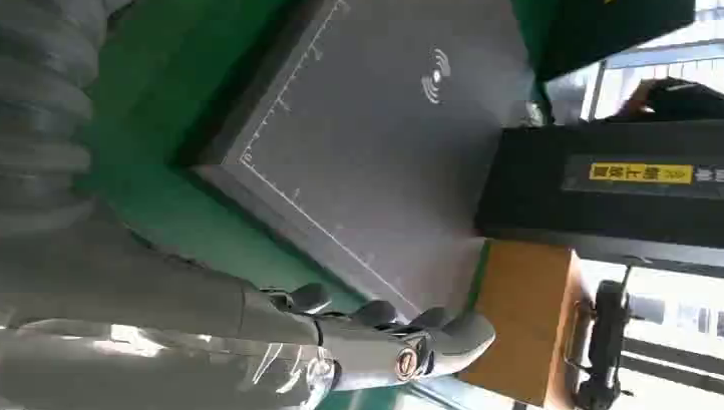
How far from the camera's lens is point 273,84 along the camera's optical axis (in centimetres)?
28.5

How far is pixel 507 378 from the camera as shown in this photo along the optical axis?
1.856ft

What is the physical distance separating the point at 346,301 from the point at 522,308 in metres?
0.305

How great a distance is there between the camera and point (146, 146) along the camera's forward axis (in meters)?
0.260

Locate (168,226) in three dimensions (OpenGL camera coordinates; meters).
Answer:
(-0.119, -0.013, -0.273)

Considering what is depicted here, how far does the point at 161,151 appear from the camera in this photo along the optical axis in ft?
0.875

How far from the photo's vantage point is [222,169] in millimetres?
259

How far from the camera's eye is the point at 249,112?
0.273 m

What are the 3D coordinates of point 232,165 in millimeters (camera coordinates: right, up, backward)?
(-77, 23, -262)

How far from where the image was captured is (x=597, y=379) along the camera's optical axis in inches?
22.65

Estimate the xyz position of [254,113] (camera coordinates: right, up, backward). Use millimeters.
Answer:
(-67, 57, -274)

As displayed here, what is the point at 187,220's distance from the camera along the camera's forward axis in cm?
28.2

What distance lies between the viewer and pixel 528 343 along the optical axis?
568mm

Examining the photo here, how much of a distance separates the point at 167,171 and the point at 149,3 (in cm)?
9.9
